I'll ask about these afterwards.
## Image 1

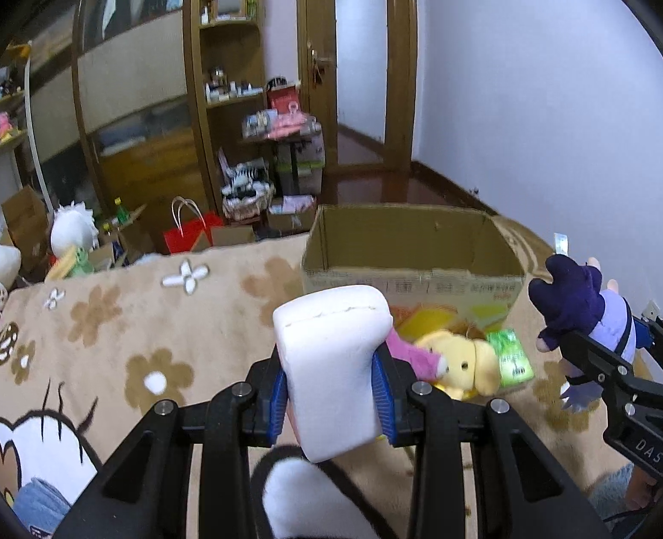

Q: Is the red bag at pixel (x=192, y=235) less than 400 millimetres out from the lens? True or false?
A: false
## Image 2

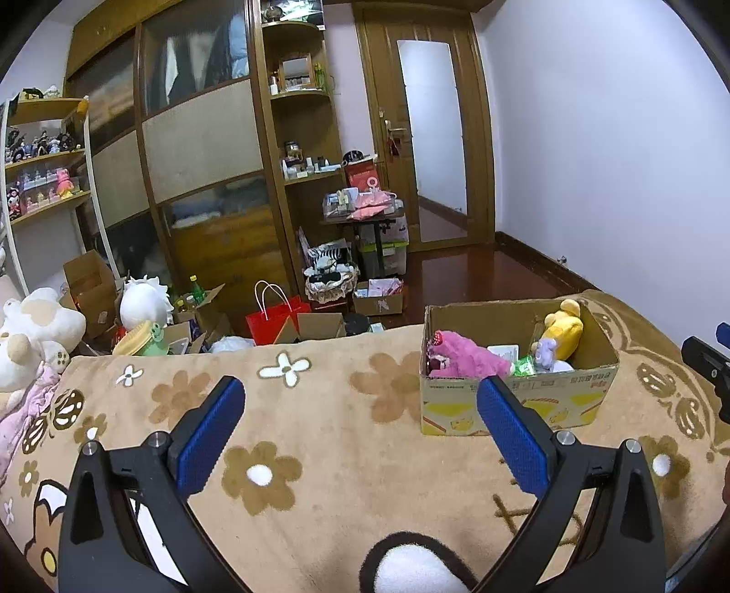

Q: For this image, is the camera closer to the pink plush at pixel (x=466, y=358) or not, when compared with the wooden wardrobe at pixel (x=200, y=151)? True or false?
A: true
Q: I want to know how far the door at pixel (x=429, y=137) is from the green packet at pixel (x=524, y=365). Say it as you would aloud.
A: one thousand nine hundred thirty-two millimetres
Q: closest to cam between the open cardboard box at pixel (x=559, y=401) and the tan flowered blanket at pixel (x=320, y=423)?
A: the open cardboard box
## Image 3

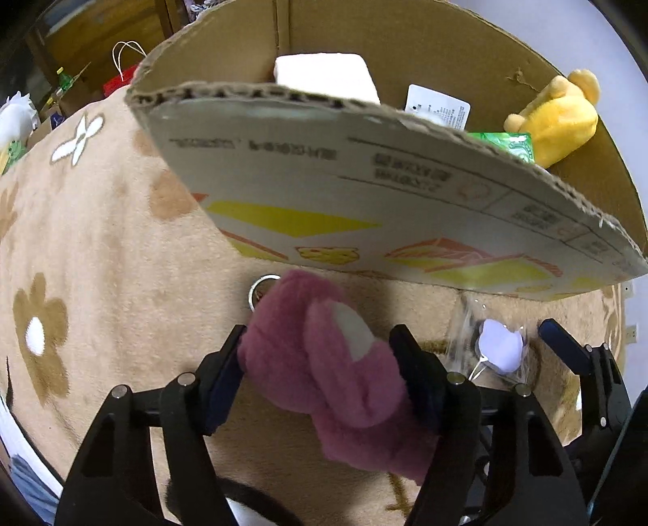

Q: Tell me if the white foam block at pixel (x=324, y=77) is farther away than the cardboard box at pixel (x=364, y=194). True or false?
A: true
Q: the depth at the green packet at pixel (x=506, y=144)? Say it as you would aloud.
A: eighty-four millimetres
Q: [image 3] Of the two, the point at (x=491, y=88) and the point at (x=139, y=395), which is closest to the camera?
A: the point at (x=139, y=395)
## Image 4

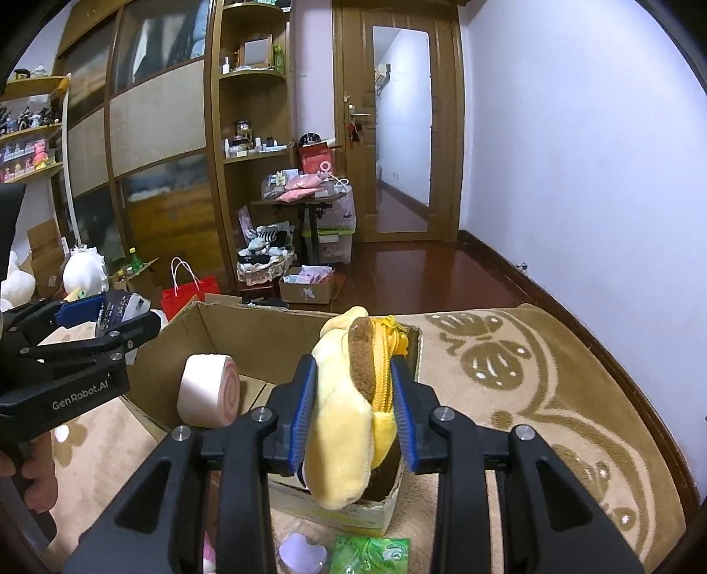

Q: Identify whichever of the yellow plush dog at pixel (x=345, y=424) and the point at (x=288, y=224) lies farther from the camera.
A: the point at (x=288, y=224)
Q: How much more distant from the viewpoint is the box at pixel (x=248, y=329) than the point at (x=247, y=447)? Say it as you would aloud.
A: two hundred three millimetres
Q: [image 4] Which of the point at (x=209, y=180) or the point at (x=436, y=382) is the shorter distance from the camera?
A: the point at (x=436, y=382)
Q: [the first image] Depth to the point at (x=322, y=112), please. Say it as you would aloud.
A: one thousand six hundred fifty-five millimetres
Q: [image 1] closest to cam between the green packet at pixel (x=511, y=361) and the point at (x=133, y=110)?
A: the green packet at pixel (x=511, y=361)
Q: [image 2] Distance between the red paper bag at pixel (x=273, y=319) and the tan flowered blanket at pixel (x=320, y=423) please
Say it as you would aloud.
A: six hundred twenty-eight millimetres
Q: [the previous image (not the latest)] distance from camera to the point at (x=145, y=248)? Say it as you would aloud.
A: one hundred twenty-eight millimetres
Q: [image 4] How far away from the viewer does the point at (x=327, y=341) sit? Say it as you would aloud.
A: one hundred thirty-six millimetres
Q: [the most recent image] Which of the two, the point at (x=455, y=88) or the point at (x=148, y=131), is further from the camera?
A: the point at (x=455, y=88)
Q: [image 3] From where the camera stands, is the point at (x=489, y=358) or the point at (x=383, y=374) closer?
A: the point at (x=383, y=374)
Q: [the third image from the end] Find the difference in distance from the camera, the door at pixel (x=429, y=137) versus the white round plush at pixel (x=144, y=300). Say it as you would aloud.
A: nine hundred forty-one millimetres
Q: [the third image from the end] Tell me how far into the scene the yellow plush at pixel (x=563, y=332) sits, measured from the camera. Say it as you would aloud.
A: two hundred ninety-five millimetres
